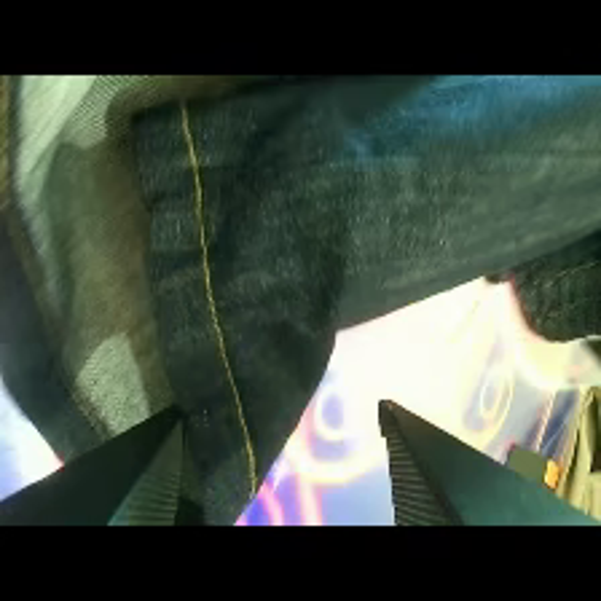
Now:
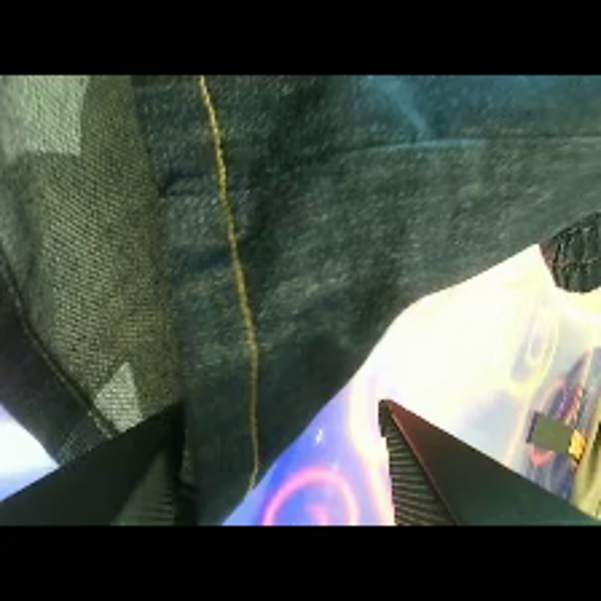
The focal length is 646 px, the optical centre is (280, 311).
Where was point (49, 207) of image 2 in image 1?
[84, 257]
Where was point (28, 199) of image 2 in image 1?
[67, 251]
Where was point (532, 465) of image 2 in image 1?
hidden
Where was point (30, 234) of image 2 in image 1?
[68, 280]
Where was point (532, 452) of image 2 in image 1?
hidden
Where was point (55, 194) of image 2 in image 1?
[89, 246]
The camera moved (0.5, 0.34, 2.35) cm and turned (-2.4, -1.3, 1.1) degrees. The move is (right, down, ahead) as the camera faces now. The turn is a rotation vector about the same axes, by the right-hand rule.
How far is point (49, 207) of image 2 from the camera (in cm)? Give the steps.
Match in image 1: (84, 257)
Lens distortion: small
With the camera's turn undone = (84, 257) rotated by (2.4, 1.3, -1.1) degrees = (98, 234)
Parallax in x = 98 − 49 = 49 px
Pixels from centre = 98 − 280 = -182 px
Depth = (focal length × move right − pixels from centre × move ahead) ÷ parallax = (646 × 0.5 − (-182) × 2.35) ÷ 49 = (323 − (-427.7)) ÷ 49 = 750.7 ÷ 49 = 15.3 cm
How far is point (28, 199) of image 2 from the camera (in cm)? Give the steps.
Match in image 1: (67, 251)
Lens distortion: small
With the camera's turn undone = (67, 251) rotated by (2.4, 1.3, -1.1) degrees = (81, 228)
Parallax in x = 81 − 28 = 53 px
Pixels from centre = 81 − 280 = -199 px
Depth = (focal length × move right − pixels from centre × move ahead) ÷ parallax = (646 × 0.5 − (-199) × 2.35) ÷ 53 = (323 − (-467.65)) ÷ 53 = 790.65 ÷ 53 = 14.9 cm
